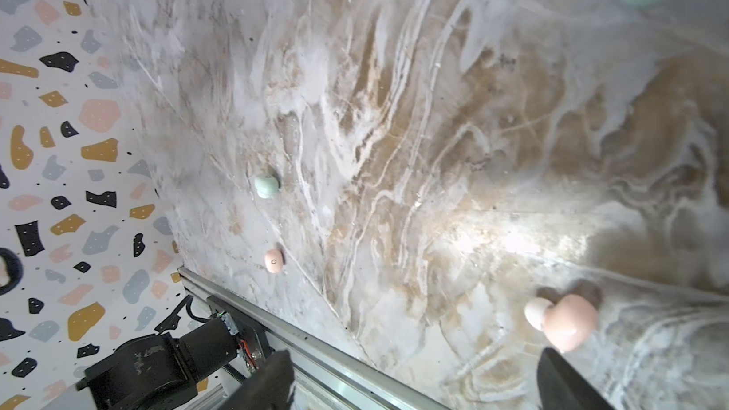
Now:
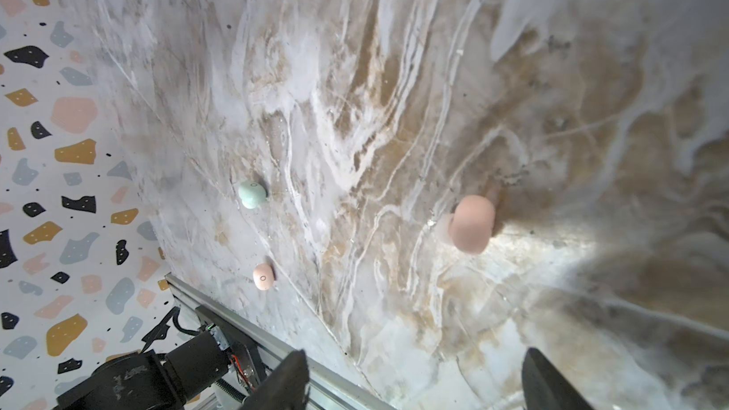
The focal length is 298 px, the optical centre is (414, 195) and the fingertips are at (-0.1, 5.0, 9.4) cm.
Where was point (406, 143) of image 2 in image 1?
[397, 137]
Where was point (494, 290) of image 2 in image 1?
[467, 259]
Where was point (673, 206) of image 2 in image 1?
[590, 182]
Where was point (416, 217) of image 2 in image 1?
[405, 199]
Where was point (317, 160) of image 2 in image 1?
[324, 154]
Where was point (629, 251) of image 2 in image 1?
[563, 219]
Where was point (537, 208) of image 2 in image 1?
[497, 188]
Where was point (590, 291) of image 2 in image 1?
[538, 254]
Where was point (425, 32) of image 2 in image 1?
[411, 48]
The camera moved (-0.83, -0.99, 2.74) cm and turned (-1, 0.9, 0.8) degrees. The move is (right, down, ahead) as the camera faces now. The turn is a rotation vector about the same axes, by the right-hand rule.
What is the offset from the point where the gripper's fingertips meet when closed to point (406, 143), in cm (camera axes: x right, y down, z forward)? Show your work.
Same point in image 1: (397, 137)
Lens distortion: small
Corrected for the turn = (397, 137) rotated by (1, -0.9, -0.8) degrees = (391, 132)
Shift in x = 391 - 406 = -15 px
Pixels from centre = 391 - 414 = -23 px
Depth = (focal length * move right - pixels from centre * move ahead) / shift = (298 * (-0.83) - (-23) * 2.74) / (-15) = (-247.34 - (-63.02)) / (-15) = -184.32 / (-15) = 12.3 cm
Right of the camera ~ -0.4 cm
Down from the camera ~ -2.0 cm
Offset = (right, down, depth) - fingertips = (-0.4, -2.0, 12.3) - (-0.1, 5.0, 9.4) = (-0.3, -7.0, 2.9) cm
If I closed now, would that point be between the fingertips? no
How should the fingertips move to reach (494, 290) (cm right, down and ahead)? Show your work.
Same point in image 1: (467, 259)
Lens distortion: small
Corrected for the turn = (467, 259) rotated by (1, -0.9, -0.8) degrees = (463, 253)
Shift in y = 253 - 290 = -37 px
Pixels from centre = 253 - 195 = 58 px
Depth = (focal length * move down - pixels from centre * move ahead) / shift = (298 * (-0.99) - 58 * 2.74) / (-37) = (-295.02 - 158.92) / (-37) = -453.94 / (-37) = 12.3 cm
Right of the camera ~ 3.3 cm
Down from the camera ~ 3.7 cm
Offset = (right, down, depth) - fingertips = (3.3, 3.7, 12.3) - (-0.1, 5.0, 9.4) = (3.4, -1.3, 2.9) cm
If I closed now, would that point be between the fingertips? no
